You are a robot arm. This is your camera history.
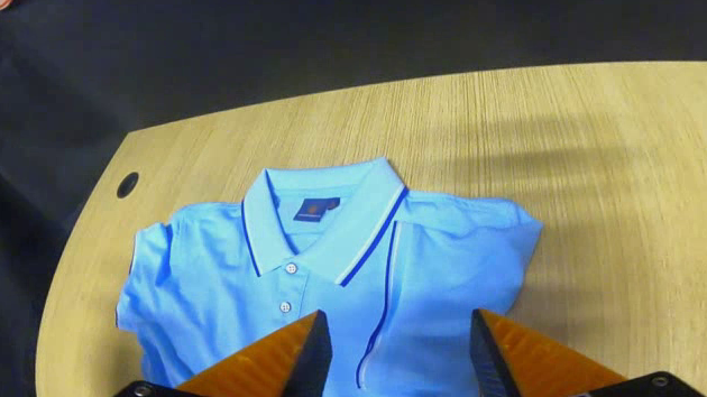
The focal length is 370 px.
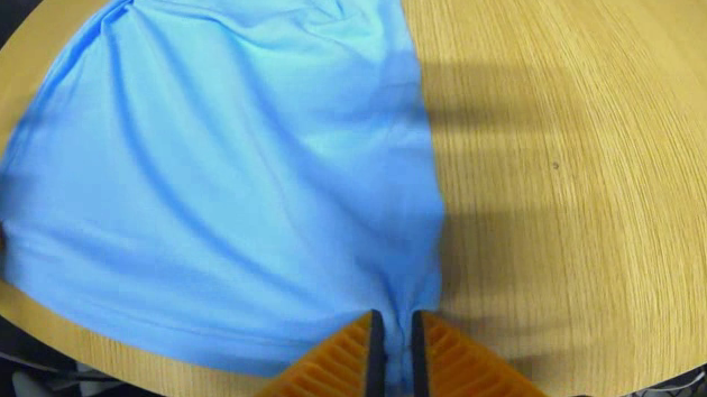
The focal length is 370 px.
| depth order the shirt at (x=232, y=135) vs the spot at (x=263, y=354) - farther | The shirt at (x=232, y=135). |
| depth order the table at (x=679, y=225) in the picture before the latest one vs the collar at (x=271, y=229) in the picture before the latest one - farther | The collar. |
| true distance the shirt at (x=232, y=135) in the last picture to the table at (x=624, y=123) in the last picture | 229 millimeters. |
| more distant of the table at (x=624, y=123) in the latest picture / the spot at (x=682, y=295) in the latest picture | The table at (x=624, y=123) in the latest picture. |
